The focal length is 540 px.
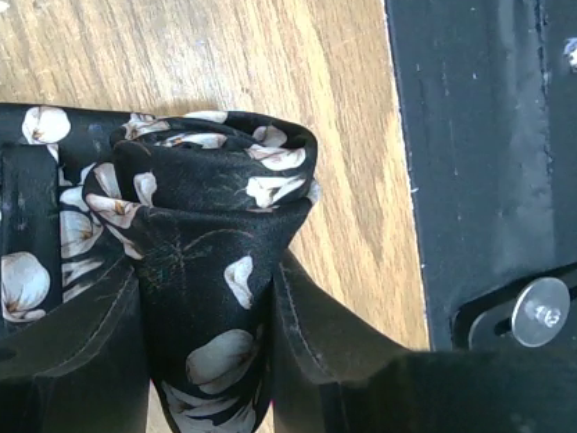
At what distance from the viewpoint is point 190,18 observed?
5.73 inches

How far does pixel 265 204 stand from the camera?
0.108 meters

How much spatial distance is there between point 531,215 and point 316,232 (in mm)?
94

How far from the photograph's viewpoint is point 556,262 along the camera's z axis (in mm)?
233

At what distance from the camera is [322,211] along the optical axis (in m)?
0.181

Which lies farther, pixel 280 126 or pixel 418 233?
pixel 418 233

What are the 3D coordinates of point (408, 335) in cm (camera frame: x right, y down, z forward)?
(4.5, 4.4, 21.1)

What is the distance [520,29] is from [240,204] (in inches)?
5.63

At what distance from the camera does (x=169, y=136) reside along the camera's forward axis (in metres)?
0.120

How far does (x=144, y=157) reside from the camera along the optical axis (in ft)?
0.344

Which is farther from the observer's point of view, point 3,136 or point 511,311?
point 511,311

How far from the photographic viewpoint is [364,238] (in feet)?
0.626

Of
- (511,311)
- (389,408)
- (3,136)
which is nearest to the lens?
(389,408)

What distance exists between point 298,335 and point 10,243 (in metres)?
0.078

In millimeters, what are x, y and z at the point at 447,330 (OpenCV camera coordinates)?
(61, 44, 221)

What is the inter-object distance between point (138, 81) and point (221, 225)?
63 mm

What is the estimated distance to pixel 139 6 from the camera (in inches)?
5.46

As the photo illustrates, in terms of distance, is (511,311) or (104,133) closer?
(104,133)

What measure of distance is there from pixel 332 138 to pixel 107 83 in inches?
2.84

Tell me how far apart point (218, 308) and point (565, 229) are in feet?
0.599

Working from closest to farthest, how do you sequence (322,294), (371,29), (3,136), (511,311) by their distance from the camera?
(322,294) < (3,136) < (371,29) < (511,311)

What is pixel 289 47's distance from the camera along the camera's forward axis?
0.160m

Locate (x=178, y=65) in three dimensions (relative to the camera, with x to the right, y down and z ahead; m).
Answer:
(-0.031, -0.042, 0.147)
